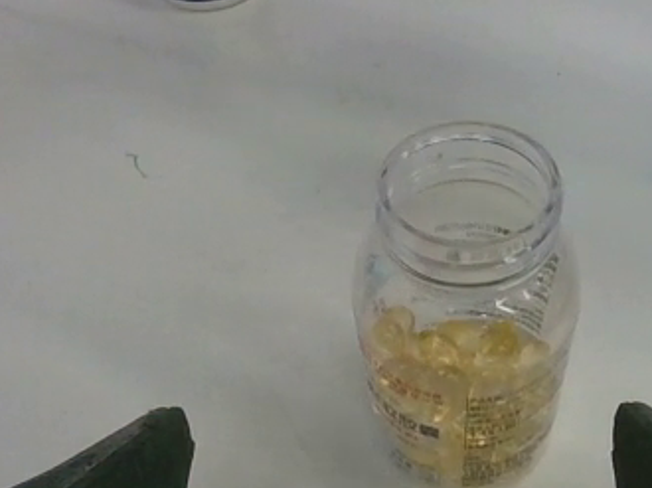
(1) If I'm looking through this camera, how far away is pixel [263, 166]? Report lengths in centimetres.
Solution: 29cm
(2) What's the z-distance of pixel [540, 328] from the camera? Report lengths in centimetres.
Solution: 16cm
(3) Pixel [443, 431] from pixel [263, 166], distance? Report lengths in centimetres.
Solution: 15cm
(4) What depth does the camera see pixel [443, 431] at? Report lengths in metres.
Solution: 0.17m
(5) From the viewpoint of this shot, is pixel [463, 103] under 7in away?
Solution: no
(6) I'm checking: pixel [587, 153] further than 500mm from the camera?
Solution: no
